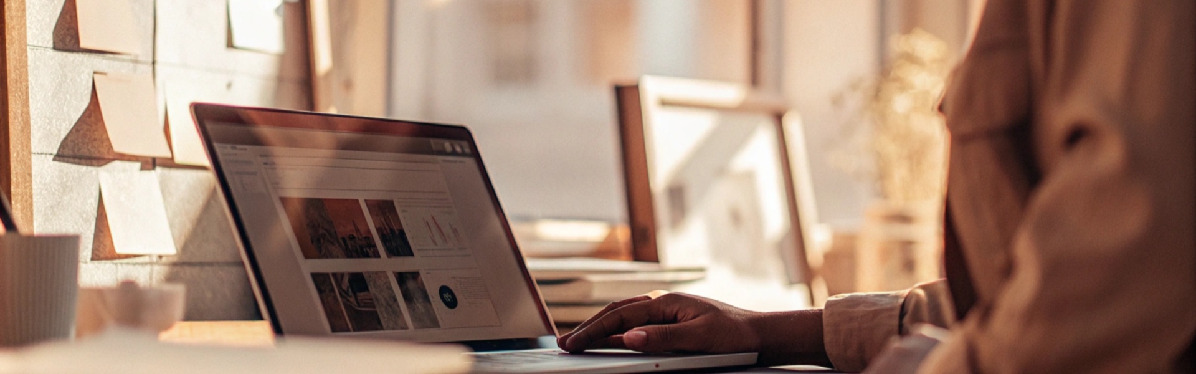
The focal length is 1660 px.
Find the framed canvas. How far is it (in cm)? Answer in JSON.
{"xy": [717, 177], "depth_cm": 234.9}
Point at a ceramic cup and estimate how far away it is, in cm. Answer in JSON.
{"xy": [131, 307], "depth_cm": 115.4}
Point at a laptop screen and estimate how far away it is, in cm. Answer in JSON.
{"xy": [370, 227], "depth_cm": 119.0}
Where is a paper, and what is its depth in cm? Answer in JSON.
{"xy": [135, 211], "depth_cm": 136.9}
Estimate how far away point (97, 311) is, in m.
1.166
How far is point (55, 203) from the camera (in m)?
1.299
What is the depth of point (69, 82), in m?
1.315
